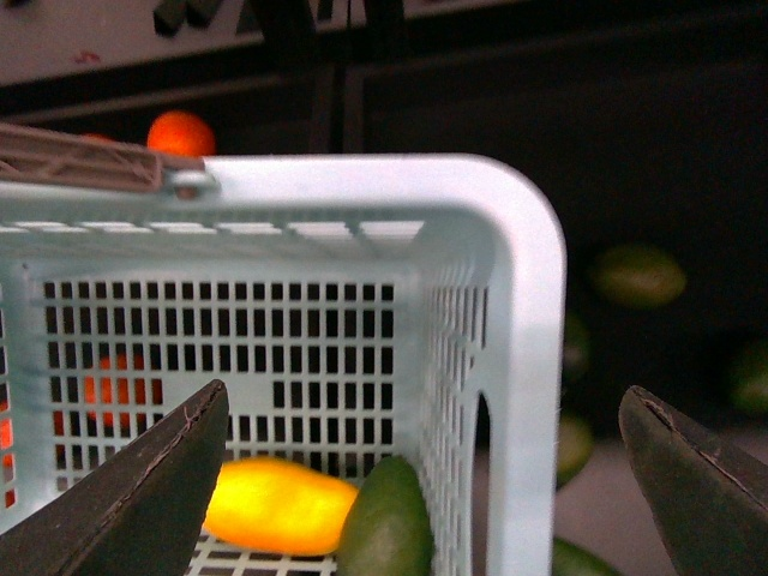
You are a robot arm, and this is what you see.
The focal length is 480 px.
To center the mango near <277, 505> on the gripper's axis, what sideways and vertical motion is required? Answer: Left 8.0 cm / down 21.6 cm
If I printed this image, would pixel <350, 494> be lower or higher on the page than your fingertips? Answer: Lower
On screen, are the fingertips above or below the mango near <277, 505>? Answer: Above
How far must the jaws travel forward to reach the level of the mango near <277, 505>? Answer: 13.1 cm
